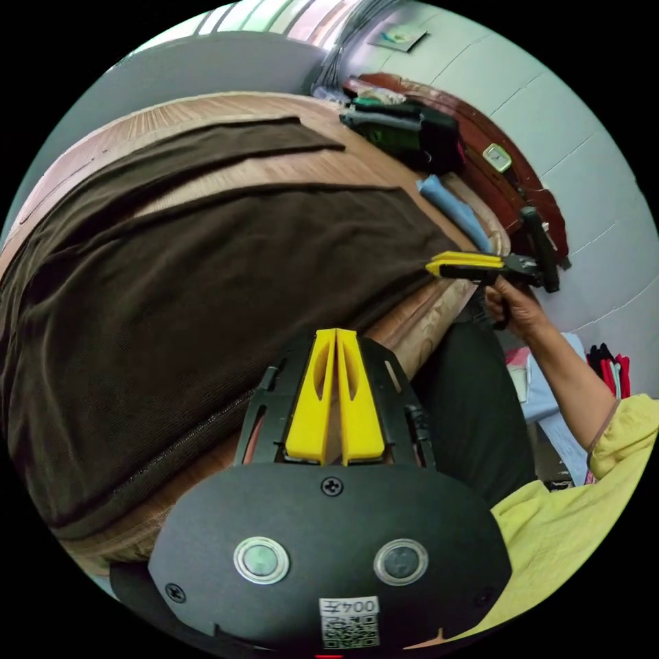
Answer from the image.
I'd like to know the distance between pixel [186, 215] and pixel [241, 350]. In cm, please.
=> 13.5 cm
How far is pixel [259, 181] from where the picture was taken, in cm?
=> 16.9 cm
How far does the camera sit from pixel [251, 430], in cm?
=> 6.6 cm
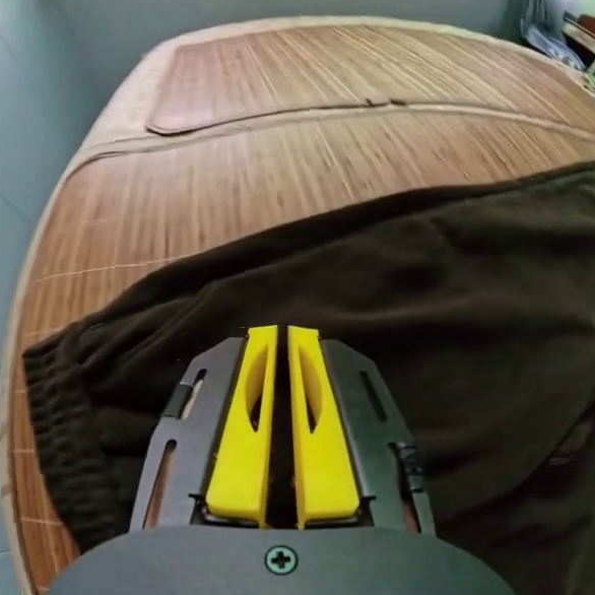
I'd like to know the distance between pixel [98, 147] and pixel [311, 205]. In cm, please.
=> 32.6 cm
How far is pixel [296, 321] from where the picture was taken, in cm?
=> 20.3 cm
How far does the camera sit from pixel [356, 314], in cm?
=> 20.5 cm
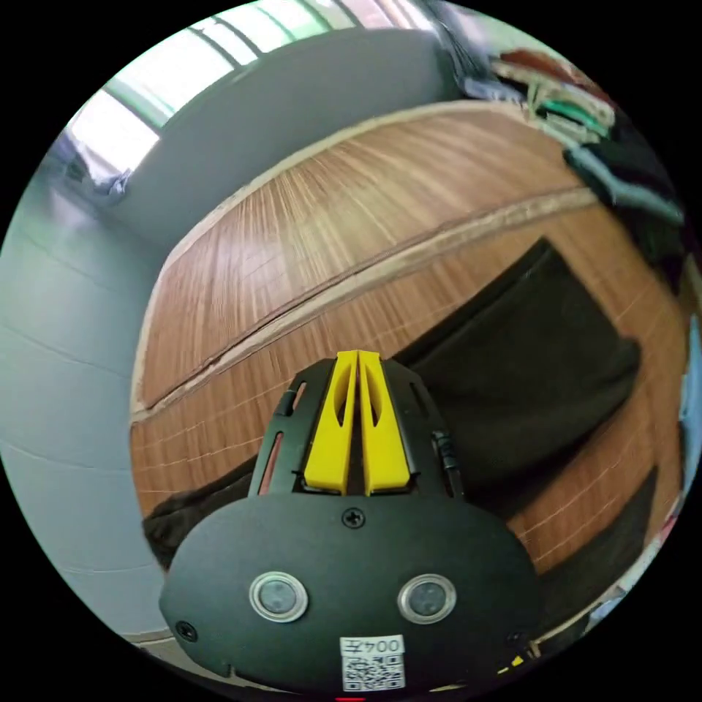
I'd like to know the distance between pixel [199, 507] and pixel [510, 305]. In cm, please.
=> 52.2 cm
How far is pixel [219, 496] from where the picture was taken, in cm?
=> 21.7 cm
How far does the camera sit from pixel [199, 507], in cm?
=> 22.6 cm
